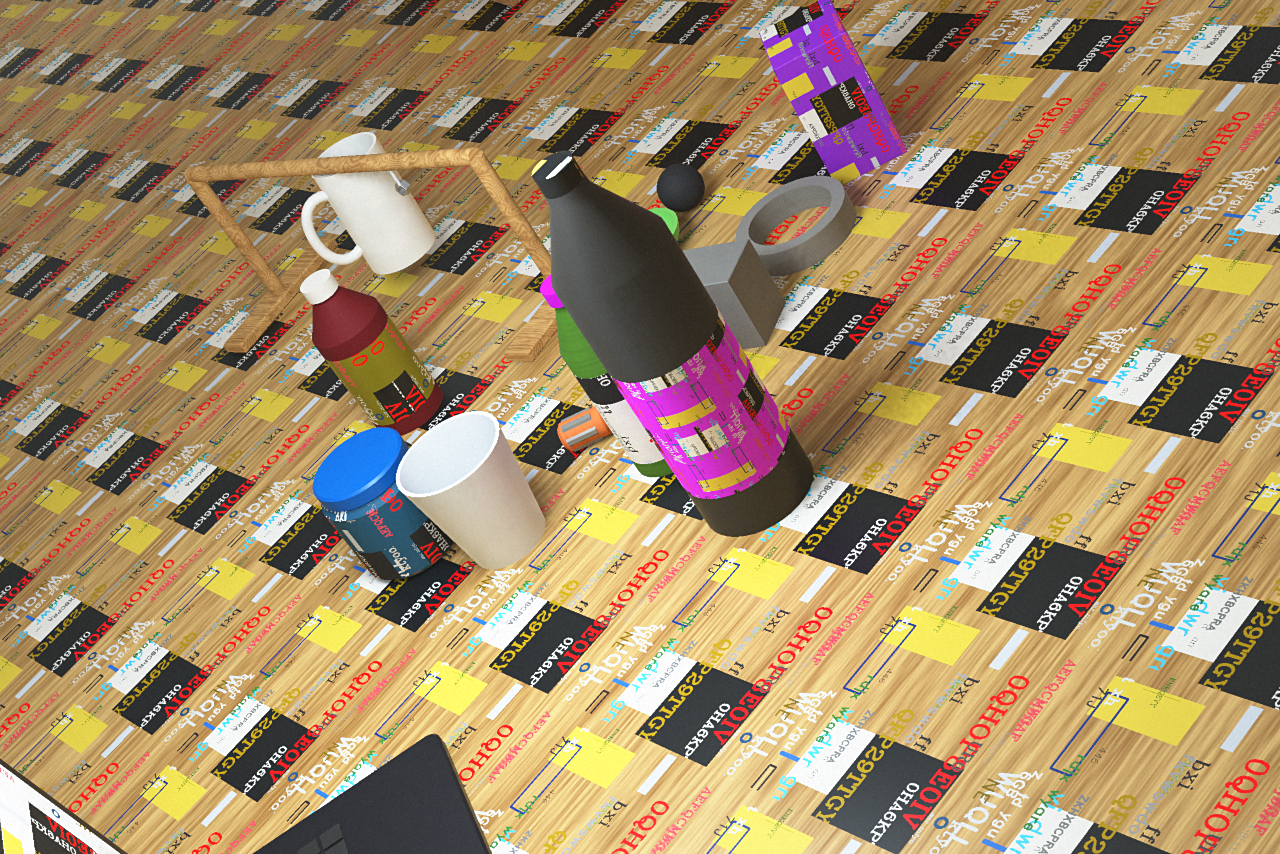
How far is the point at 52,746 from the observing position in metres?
1.803

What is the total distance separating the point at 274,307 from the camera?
7.159 feet

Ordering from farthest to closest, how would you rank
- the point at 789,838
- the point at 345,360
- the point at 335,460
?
the point at 345,360, the point at 335,460, the point at 789,838

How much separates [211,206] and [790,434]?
0.812 metres

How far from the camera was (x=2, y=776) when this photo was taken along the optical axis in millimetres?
1433

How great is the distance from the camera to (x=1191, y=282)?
5.013ft

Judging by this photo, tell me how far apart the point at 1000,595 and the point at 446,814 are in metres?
0.402

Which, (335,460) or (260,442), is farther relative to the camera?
(260,442)

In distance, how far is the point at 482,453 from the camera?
1696mm

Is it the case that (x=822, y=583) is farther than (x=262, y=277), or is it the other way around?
(x=262, y=277)

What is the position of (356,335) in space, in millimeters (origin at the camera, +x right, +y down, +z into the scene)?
(-239, -77, 1837)

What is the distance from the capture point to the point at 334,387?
6.632 ft

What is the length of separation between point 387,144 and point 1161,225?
1.026m

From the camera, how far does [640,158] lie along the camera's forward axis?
2060 mm

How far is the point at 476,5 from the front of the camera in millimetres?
2533

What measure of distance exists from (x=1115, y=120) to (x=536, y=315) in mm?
524

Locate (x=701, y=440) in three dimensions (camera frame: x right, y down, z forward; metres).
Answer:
(0.043, 0.009, 1.507)
